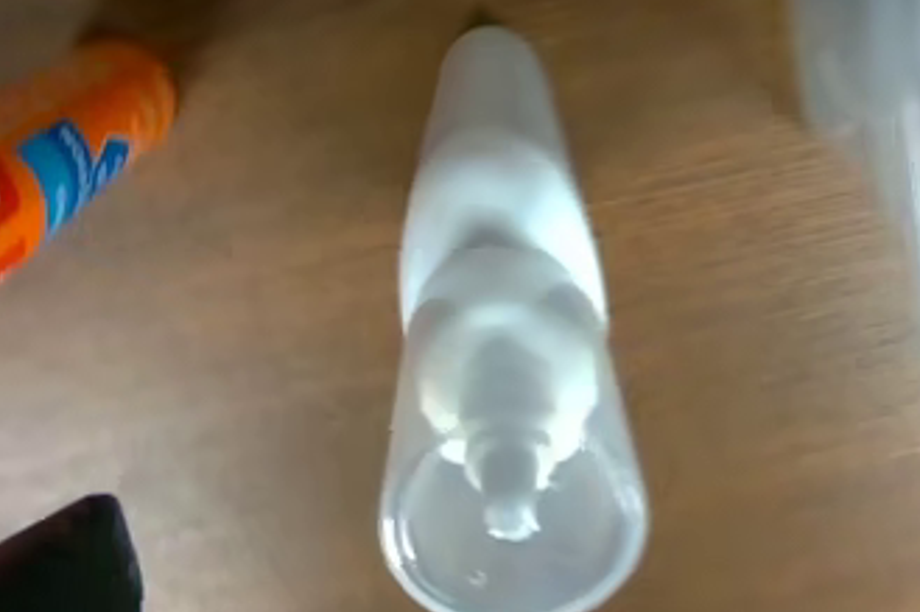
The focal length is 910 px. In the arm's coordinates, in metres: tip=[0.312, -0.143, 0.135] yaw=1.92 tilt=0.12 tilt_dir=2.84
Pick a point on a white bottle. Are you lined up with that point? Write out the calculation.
White bottle: pixel (515, 521)
Going straight down, the gripper lands at: (570, 464)
Gap right in the image: about -0.007 m
Gap up in the image: about -0.005 m
Image right, in the arm's axes = (cos(yaw), sin(yaw)) = (cos(1.92), sin(1.92)) = (-0.342, 0.940)
Image up, in the arm's axes = (-sin(yaw), cos(yaw)) = (-0.940, -0.342)
Move = gap right * image right + gap up * image up = -0.007 * (-0.342, 0.940) + (-0.005) * (-0.940, -0.342) = (0.007, -0.005) m
Target = tip + move = (0.312, -0.143) + (0.007, -0.005) = (0.319, -0.148) m
Distance to move = sqrt(0.007^2 + (-0.005)^2) = 0.009 m
Lined up (within 0.02 m)? 0.009 < 0.02, so yes
